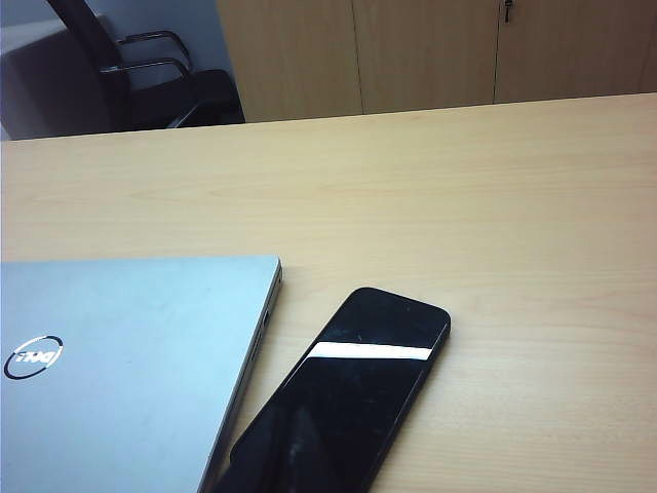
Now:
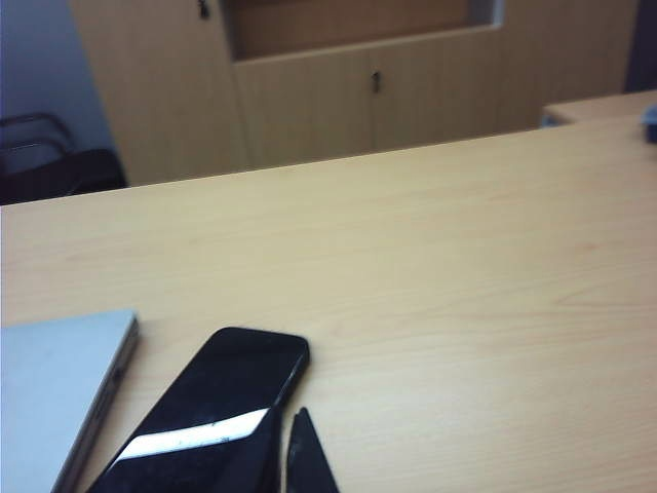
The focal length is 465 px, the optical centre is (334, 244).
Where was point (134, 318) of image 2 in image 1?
[279, 262]
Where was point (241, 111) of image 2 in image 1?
[357, 39]
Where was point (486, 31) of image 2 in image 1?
out of view
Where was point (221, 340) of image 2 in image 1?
[360, 300]
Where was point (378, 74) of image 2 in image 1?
[511, 2]
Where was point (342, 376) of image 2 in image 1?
[484, 357]
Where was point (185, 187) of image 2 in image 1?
[312, 128]
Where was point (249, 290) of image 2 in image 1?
[383, 249]
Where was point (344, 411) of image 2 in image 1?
[487, 394]
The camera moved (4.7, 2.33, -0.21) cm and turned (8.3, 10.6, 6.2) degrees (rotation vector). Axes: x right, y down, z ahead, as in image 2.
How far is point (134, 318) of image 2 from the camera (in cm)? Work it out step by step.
Same point in image 1: (279, 262)
Lens distortion: small
Corrected for the turn = (279, 262) rotated by (-8.3, -10.6, -6.2) degrees = (193, 344)
Disparity in x = 193 - 134 = 59 px
Pixels from centre = 193 - 334 = -141 px
Depth = (focal length × move right - pixels from centre × move ahead) / disparity = (465 × 4.7 - (-141) × (-0.21)) / 59 = (2185.5 - 29.61) / 59 = 2155.89 / 59 = 36.5 cm
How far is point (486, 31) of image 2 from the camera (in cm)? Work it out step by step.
Same point in image 1: out of view, so can't triangulate
Estimated depth ≈ 176.5 cm
